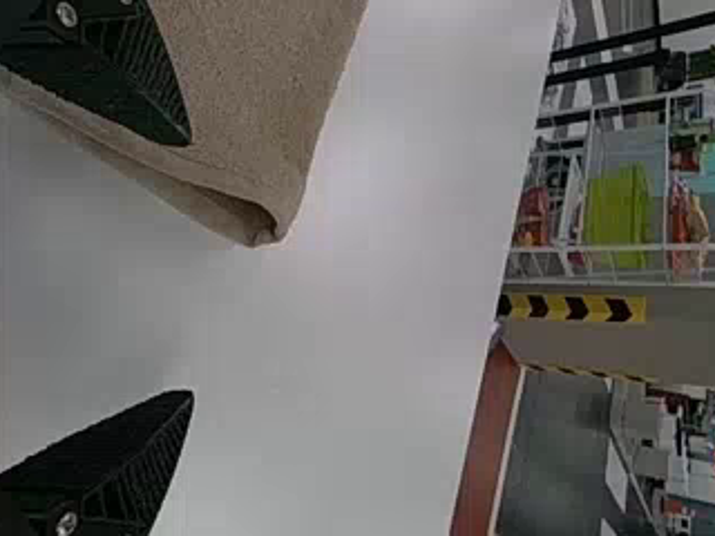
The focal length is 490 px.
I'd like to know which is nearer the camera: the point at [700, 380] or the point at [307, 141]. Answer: The point at [307, 141]
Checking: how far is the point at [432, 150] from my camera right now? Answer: About 48.8 centimeters
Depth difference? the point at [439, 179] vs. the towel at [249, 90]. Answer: About 21.0 centimeters
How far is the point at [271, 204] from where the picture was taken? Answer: About 26.4 centimeters
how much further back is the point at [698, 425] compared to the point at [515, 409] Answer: About 576.5 centimeters
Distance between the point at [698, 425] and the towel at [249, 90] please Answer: About 1130.8 centimeters
